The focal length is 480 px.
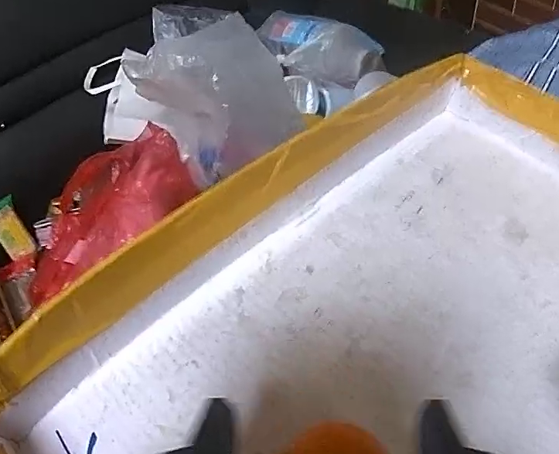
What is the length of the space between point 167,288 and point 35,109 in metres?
0.691

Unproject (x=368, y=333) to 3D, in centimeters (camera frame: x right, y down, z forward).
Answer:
(3.4, 4.0, 17.6)

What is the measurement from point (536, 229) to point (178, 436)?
0.195m

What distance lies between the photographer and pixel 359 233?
0.212 m

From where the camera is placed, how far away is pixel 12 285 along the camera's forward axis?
63.9 cm

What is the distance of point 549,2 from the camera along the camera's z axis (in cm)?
82.0

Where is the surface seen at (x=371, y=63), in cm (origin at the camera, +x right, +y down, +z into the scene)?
(16.0, -30.0, 82.4)

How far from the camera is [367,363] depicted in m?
0.168

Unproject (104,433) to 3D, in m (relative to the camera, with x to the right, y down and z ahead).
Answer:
(-0.061, 0.068, 0.144)

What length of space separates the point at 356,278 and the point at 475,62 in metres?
0.165

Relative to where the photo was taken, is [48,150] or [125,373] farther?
[48,150]

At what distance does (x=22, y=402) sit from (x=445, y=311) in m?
0.163

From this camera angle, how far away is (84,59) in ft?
2.452

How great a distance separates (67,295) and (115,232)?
0.382 meters

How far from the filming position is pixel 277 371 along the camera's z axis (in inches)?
6.47

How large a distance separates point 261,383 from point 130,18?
32.30 inches

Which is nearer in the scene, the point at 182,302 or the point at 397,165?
the point at 182,302

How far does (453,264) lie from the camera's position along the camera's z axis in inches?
7.96

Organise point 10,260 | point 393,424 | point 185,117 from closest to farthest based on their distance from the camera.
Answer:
point 393,424, point 185,117, point 10,260

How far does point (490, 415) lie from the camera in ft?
0.499

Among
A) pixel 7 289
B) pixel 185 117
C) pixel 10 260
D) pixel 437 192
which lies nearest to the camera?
pixel 437 192

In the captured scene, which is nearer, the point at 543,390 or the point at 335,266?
the point at 543,390

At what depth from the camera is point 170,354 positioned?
0.167 meters
